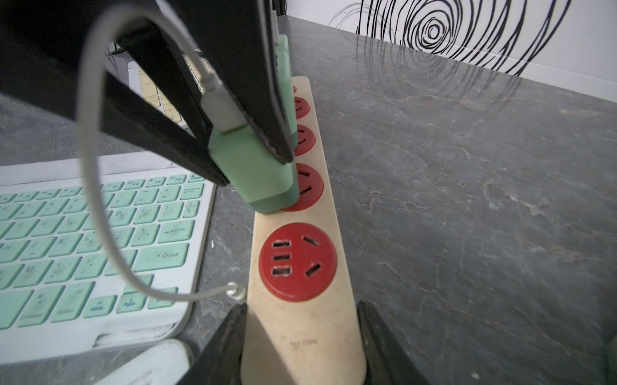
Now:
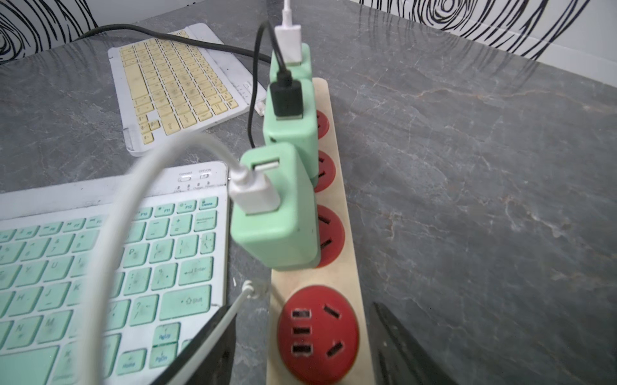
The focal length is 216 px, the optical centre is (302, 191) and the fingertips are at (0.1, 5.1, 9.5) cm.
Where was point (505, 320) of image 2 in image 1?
[481, 286]
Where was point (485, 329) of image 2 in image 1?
[460, 293]
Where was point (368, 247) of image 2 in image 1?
[346, 218]
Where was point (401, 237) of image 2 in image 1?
[379, 211]
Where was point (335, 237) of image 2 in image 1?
[314, 185]
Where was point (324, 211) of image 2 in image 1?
[303, 167]
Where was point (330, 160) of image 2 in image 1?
[310, 132]
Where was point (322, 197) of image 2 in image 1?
[302, 158]
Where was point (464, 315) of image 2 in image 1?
[438, 280]
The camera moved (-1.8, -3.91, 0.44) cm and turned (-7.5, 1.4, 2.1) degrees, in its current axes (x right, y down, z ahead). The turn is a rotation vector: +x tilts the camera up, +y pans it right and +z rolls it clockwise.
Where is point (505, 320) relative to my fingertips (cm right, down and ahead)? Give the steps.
Match in image 1: (481, 286)
Lens distortion: small
With the camera's turn undone = (481, 286) rotated by (7.5, -1.4, -2.1) degrees = (467, 246)
Shift in y = 246 − 320 = -74 px
Pixels from centre = 246 − 191 = 55 px
Depth = (focal length × move down − pixels from centre × move ahead) / shift = (216 × (-3.91) − 55 × 0.44) / (-74) = (-844.56 − 24.2) / (-74) = -868.76 / (-74) = 11.7 cm
Right of the camera ≈ 11.1 cm
Down from the camera ≈ 6.5 cm
Offset = (right, down, depth) − fingertips = (11.1, 6.5, 11.7) − (0.1, 5.1, 9.5) = (11.0, 1.4, 2.2) cm
Would the fingertips close on that exact spot? no
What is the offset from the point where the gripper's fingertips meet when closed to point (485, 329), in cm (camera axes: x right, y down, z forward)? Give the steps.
Match in image 1: (460, 293)
Lens distortion: small
With the camera's turn undone = (460, 293) rotated by (7.5, -1.4, -2.1) degrees = (448, 254)
Shift in y = 254 − 329 = -75 px
Pixels from centre = 254 − 191 = 63 px
Depth = (focal length × move down − pixels from centre × move ahead) / shift = (216 × (-3.91) − 63 × 0.44) / (-75) = (-844.56 − 27.72) / (-75) = -872.28 / (-75) = 11.6 cm
Right of the camera ≈ 9.9 cm
Down from the camera ≈ 6.9 cm
Offset = (right, down, depth) − fingertips = (9.9, 6.9, 11.6) − (0.1, 5.1, 9.5) = (9.8, 1.8, 2.1) cm
Would the fingertips close on that exact spot? no
